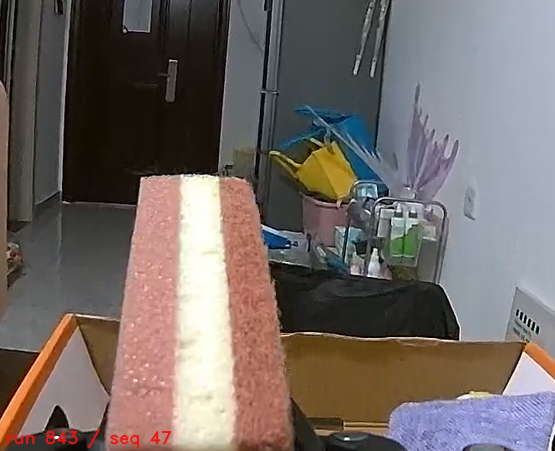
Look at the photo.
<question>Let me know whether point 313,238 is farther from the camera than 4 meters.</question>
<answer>nope</answer>
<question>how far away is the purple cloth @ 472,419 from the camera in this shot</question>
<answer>0.29 meters</answer>
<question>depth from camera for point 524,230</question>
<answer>1.45 meters</answer>
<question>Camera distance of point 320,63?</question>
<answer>2.86 meters</answer>
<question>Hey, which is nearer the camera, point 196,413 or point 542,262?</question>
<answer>point 196,413</answer>
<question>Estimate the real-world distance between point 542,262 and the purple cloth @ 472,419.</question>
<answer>1.16 meters</answer>
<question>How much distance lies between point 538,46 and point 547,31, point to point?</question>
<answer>0.05 meters</answer>
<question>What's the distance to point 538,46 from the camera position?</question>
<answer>1.40 meters</answer>
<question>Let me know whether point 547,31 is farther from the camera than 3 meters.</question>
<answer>nope</answer>
